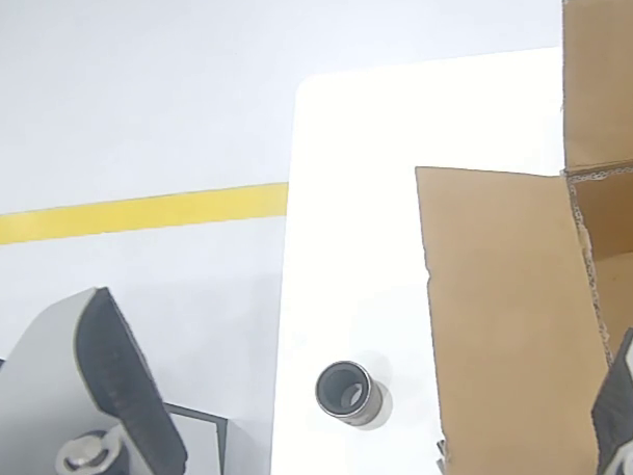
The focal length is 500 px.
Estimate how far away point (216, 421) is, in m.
1.091
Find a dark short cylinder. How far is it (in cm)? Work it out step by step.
Position in the image: (347, 393)
Endpoints: (328, 415), (369, 374)
Size in the image = sqrt((369 - 328)^2 + (415 - 374)^2) = 58 px
Physical size: about 5.1 cm
Distance = focal length * physical size / size in the image = 500 * 5.1 / 58 = 44.0 cm
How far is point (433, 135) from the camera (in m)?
0.604
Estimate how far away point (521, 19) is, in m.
1.441
